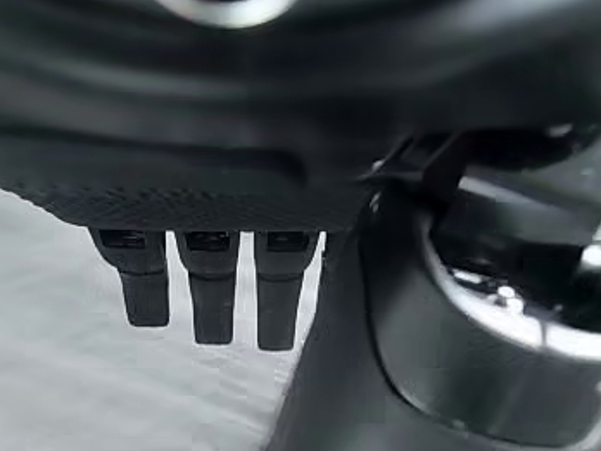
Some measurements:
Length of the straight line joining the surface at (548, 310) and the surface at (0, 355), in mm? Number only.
616

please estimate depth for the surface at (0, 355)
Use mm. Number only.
547

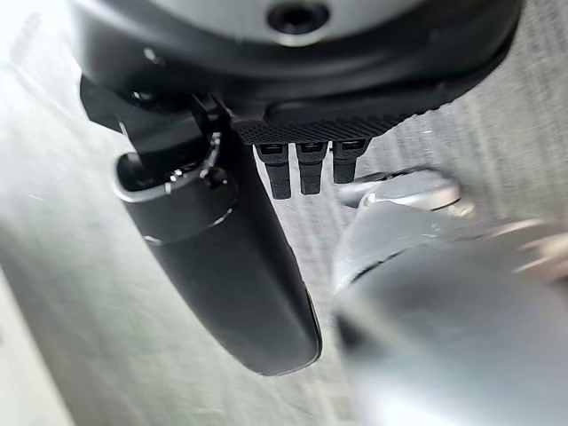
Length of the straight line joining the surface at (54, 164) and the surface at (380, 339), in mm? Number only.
1405

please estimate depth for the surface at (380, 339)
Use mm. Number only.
138

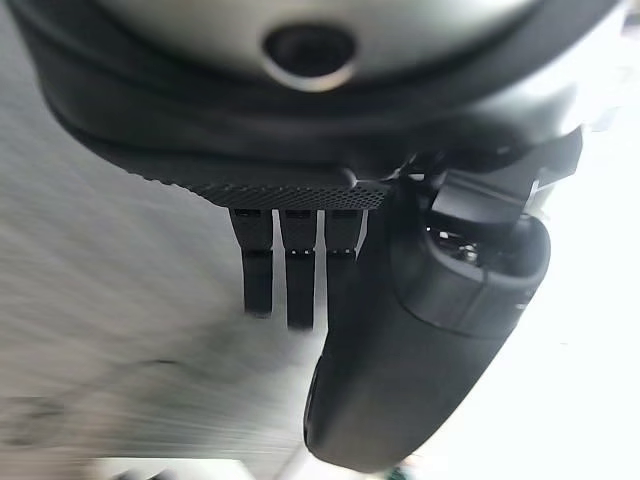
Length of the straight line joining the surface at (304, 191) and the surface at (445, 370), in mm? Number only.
60

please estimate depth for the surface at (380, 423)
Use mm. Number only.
84

